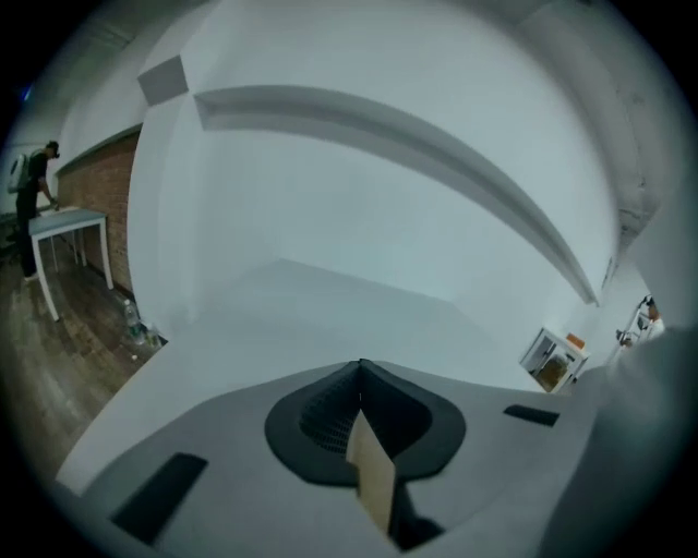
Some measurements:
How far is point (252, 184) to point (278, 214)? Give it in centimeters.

20.1 centimeters

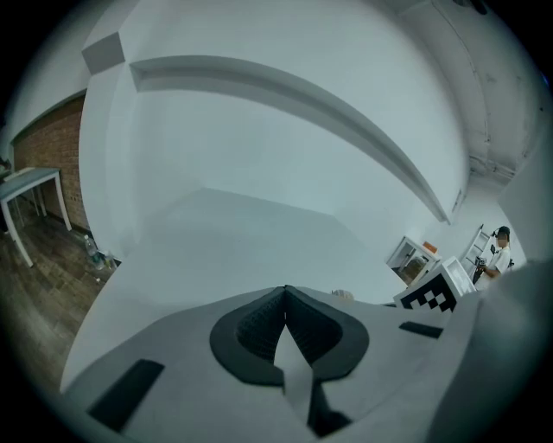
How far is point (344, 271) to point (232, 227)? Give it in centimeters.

44.8 centimeters

